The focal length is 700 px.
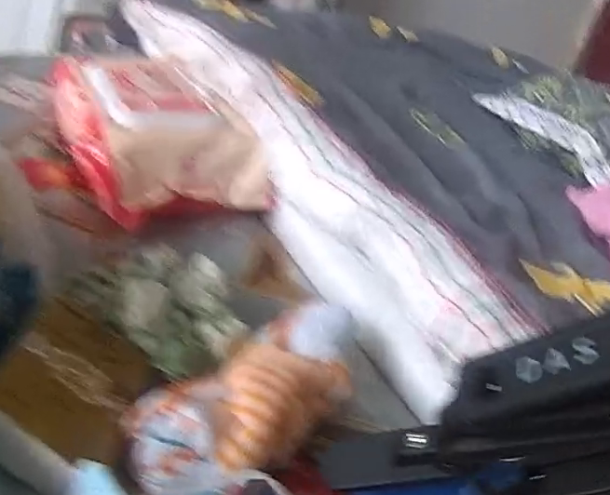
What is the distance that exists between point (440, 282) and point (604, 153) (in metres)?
0.376

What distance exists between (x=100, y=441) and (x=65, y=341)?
0.040m

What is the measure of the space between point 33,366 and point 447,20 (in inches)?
88.99

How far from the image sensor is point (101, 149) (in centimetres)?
39.3

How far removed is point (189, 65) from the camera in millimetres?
497

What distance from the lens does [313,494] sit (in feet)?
0.799

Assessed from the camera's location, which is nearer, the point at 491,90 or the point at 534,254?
the point at 534,254

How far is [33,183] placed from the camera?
0.404 metres

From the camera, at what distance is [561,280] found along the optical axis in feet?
1.355

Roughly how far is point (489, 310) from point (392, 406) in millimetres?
63

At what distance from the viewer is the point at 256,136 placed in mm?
434

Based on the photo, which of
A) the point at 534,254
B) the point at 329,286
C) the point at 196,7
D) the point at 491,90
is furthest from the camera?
the point at 491,90

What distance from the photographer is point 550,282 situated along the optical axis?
40.8 centimetres

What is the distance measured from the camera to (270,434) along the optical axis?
24.3cm

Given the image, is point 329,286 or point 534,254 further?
point 534,254

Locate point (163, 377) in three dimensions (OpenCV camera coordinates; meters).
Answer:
(-0.056, 0.050, 0.268)

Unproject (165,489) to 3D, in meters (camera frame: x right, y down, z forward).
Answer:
(-0.050, 0.082, 0.228)

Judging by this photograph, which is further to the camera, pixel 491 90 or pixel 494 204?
pixel 491 90

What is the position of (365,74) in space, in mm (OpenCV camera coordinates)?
(54, -163, 642)

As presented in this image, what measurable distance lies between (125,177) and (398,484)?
0.817 feet

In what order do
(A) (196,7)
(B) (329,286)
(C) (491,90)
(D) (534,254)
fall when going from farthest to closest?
(C) (491,90)
(A) (196,7)
(D) (534,254)
(B) (329,286)

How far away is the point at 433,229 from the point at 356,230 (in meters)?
0.040

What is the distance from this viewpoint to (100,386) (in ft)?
0.785
